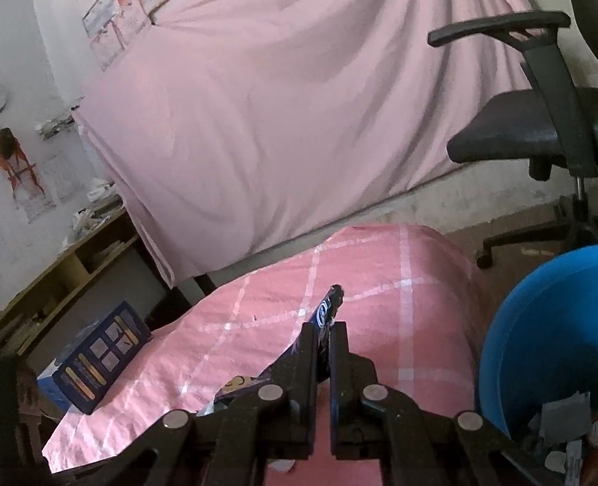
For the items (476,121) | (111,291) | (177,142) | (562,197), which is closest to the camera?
(476,121)

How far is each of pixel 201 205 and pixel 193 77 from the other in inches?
22.24

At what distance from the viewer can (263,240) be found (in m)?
1.331

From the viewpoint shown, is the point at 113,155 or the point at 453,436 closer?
the point at 453,436

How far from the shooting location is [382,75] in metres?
0.888

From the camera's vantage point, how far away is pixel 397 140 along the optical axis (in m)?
0.975

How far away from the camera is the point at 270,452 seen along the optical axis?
0.064m

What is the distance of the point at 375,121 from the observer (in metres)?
0.973

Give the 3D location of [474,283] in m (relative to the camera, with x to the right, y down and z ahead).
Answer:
(0.214, 0.049, 0.325)

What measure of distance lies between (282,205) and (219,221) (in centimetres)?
31.1

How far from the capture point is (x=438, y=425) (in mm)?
62

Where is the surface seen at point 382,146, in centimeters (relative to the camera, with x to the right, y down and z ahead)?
(28.8, -34.2, 100.5)

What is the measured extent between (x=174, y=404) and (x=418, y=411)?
0.255 metres

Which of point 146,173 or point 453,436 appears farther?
point 146,173

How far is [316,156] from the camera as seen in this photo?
1.098 m

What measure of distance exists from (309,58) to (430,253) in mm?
922

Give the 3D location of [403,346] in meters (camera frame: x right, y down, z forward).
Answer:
(0.070, 0.069, 0.187)

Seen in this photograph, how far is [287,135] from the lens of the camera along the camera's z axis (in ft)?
3.558

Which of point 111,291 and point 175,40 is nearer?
point 175,40

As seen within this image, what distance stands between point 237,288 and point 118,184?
4.031 feet

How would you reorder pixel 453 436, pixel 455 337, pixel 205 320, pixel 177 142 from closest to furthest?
pixel 453 436, pixel 455 337, pixel 205 320, pixel 177 142

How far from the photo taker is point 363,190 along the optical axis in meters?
1.111

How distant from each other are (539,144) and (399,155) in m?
0.649
